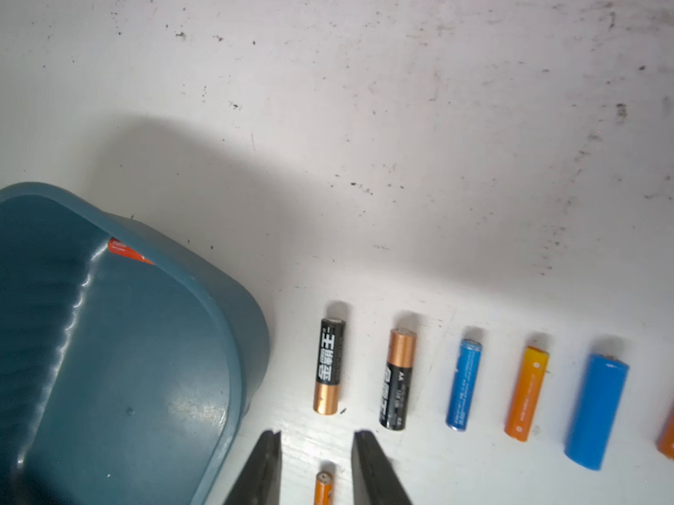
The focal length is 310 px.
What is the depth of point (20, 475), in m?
0.226
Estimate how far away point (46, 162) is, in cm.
21.8
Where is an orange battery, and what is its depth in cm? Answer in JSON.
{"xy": [531, 375], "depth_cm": 15.1}
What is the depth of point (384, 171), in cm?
17.1
